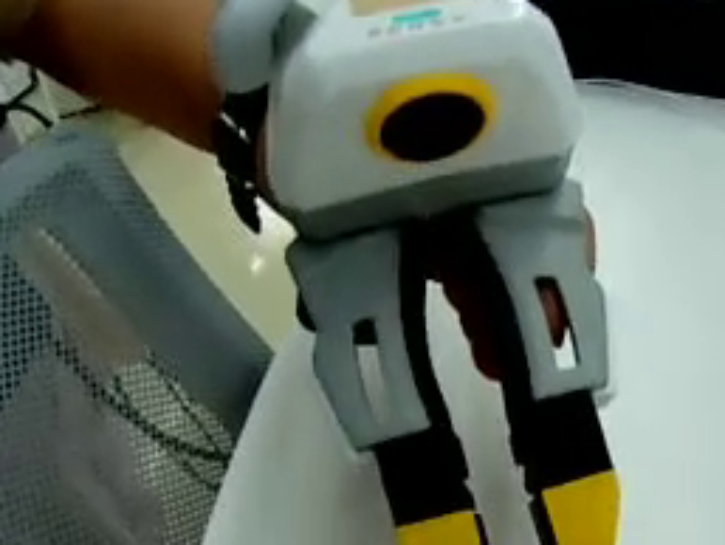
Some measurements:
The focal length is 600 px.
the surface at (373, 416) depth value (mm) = 149
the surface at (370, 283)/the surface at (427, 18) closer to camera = surface at (427, 18)
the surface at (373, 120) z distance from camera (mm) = 125
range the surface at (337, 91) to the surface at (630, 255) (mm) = 269
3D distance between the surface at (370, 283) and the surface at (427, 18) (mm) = 73
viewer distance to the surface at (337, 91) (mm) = 118
